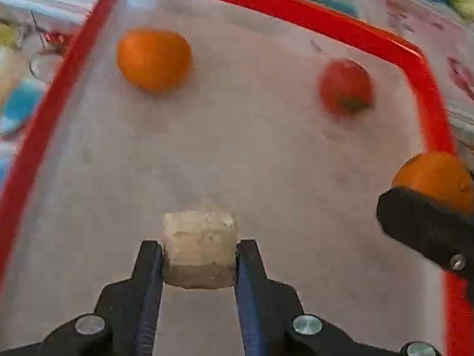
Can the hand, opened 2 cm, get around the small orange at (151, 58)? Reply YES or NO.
NO
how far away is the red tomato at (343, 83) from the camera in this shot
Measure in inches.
7.2 in
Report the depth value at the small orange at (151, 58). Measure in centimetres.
16.7 cm
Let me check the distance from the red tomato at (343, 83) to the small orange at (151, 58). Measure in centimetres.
9.7 cm
